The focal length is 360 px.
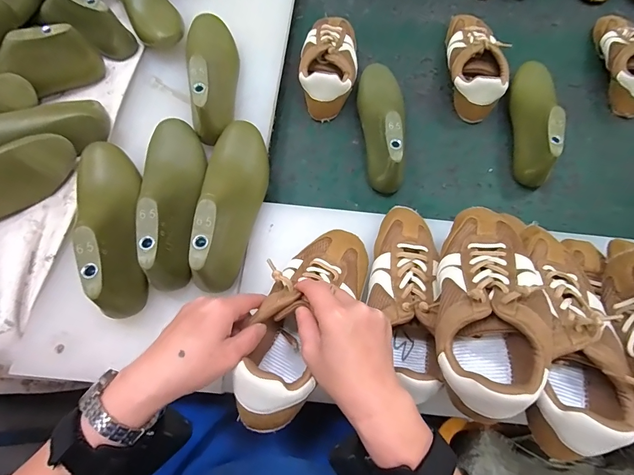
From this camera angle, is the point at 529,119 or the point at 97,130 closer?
the point at 97,130

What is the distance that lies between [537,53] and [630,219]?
36.3 cm

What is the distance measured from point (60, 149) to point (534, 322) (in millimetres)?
578

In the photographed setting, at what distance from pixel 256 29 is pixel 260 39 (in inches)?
1.07

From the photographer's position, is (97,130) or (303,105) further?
(303,105)

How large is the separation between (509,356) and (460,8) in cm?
71.0

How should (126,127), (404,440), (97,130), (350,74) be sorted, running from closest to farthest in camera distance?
(404,440) → (97,130) → (126,127) → (350,74)

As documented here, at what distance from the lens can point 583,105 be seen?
0.651 m

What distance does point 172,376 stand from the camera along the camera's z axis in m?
0.272

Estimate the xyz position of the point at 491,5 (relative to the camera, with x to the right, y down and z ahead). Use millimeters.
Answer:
(357, -473, 745)

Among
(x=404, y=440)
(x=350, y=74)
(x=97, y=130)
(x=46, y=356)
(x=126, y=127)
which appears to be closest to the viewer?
(x=404, y=440)

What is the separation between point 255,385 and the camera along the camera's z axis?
0.294 metres

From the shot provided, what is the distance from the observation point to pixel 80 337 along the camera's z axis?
429 mm

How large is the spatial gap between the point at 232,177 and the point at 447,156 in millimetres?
355

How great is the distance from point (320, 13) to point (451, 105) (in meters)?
0.319

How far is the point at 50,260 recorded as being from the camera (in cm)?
45.6

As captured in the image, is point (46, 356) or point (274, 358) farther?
point (46, 356)

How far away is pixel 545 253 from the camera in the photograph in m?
0.405

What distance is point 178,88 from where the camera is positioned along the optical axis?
592 mm

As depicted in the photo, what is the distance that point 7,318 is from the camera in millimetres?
416

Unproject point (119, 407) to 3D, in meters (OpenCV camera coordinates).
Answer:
(-0.141, 0.122, 0.261)

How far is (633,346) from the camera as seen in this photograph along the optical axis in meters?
0.340

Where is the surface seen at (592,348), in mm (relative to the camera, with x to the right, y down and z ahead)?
(246, 99, 326)
